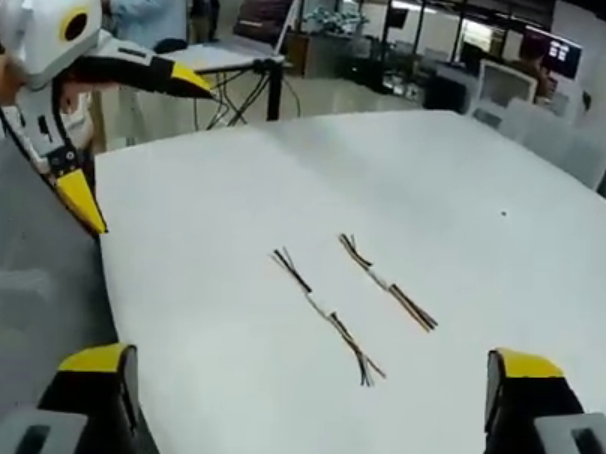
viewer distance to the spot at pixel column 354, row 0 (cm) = 386.5
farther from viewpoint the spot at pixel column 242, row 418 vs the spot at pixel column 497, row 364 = spot at pixel column 242, row 418
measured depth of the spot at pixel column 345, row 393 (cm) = 22.9
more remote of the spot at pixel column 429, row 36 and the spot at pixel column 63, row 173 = spot at pixel column 429, row 36
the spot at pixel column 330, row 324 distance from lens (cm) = 28.4
